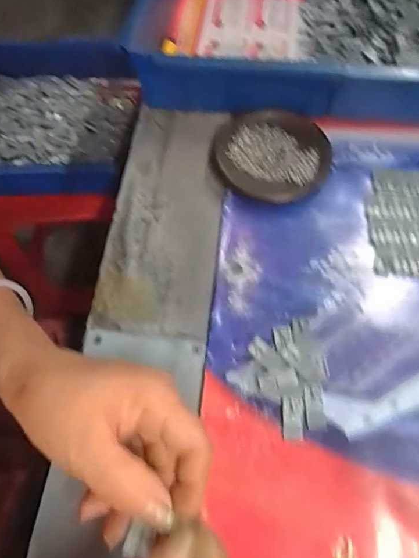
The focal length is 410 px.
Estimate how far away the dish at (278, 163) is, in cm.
41.0
